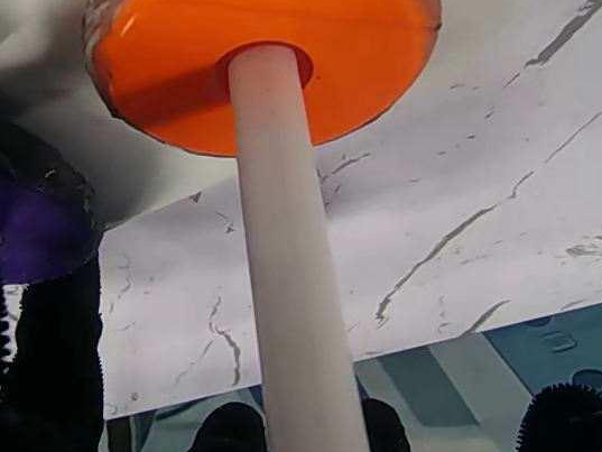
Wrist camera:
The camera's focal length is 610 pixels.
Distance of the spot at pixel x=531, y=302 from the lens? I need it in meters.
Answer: 0.274
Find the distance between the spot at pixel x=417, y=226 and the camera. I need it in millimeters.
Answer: 198
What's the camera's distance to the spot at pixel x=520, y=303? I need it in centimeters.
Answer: 27.2
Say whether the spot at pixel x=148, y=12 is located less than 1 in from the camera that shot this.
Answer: no
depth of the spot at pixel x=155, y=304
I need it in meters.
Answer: 0.239
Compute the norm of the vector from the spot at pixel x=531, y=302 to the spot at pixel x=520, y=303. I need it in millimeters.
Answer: 5
